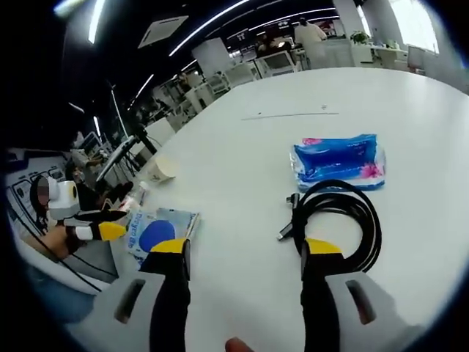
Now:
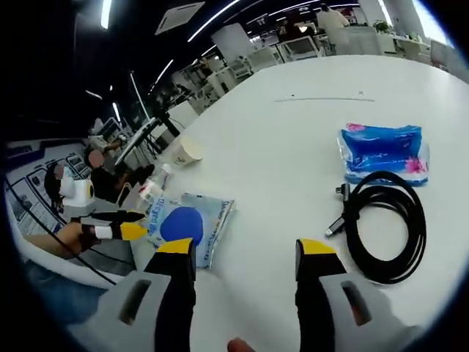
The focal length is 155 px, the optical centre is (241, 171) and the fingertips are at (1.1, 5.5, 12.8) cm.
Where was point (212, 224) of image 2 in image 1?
[182, 233]
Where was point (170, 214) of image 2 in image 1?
[147, 227]
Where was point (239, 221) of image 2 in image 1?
[205, 230]
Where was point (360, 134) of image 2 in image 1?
[312, 148]
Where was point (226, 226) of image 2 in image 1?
[194, 235]
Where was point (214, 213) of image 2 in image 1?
[184, 224]
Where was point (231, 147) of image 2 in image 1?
[201, 164]
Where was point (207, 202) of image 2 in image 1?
[178, 215]
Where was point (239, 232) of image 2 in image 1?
[205, 240]
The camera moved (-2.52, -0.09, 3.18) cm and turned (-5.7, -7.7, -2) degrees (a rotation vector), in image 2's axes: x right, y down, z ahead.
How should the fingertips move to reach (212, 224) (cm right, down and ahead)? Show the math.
Same point in image 1: (182, 233)
Lens distortion: too large to triangulate
Depth ~ 20.9 cm
Right of the camera ~ -4.1 cm
Down from the camera ~ 7.4 cm
Offset = (right, down, depth) - fingertips = (-4.1, 7.4, 20.9) - (1.1, 5.5, 12.8) = (-5.2, 1.9, 8.1) cm
Between the fingers? no
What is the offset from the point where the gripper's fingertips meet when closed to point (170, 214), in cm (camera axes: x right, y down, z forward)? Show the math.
Same point in image 1: (147, 227)
Lens distortion: too large to triangulate
Depth ~ 27.3 cm
Right of the camera ~ -14.0 cm
Down from the camera ~ 8.4 cm
Offset = (right, down, depth) - fingertips = (-14.0, 8.4, 27.3) - (1.1, 5.5, 12.8) = (-15.1, 2.9, 14.5) cm
Between the fingers? no
